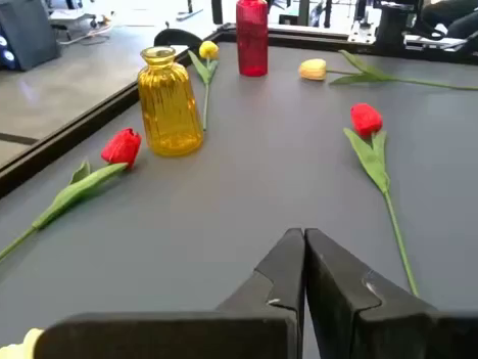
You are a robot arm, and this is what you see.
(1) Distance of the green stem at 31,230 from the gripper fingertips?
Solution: about 281 millimetres
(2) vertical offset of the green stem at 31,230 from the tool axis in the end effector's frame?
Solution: down: 77 millimetres
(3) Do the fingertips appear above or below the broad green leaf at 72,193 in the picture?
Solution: below
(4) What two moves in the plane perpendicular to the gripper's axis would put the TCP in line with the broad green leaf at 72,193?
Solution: left: 199 millimetres; down: 56 millimetres
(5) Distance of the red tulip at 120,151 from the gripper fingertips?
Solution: about 293 millimetres
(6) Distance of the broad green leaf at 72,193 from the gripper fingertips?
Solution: about 281 millimetres
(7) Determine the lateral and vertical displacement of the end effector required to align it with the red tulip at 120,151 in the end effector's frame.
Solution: left: 169 millimetres; down: 27 millimetres
